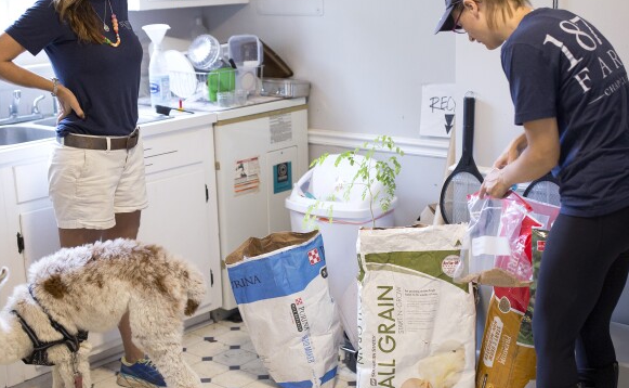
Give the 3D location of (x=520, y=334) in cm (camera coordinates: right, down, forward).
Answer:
(64, 44, 286)

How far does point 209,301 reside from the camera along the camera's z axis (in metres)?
3.93

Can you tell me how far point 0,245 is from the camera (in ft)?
10.5

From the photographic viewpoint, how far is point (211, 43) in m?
4.16

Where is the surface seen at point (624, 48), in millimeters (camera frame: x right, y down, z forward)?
(993, -467, 2929)

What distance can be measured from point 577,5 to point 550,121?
33.9 inches

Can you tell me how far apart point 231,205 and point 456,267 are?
1330 mm

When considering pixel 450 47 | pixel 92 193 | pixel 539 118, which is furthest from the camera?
pixel 450 47

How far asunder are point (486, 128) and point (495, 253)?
0.63 metres

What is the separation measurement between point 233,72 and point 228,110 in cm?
22

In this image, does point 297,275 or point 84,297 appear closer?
point 84,297

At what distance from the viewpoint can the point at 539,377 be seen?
2511 mm

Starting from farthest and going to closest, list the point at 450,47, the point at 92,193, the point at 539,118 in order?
the point at 450,47, the point at 92,193, the point at 539,118

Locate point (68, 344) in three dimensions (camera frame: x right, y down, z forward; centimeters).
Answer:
(-72, 44, 270)

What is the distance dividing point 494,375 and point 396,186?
4.03ft

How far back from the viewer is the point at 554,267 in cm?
238

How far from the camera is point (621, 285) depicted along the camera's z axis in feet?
8.37

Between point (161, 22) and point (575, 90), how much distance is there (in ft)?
8.21

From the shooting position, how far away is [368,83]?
3.99 meters

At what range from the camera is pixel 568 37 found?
2.28 metres

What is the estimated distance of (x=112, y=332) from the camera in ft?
11.7

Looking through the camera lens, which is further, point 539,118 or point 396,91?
point 396,91
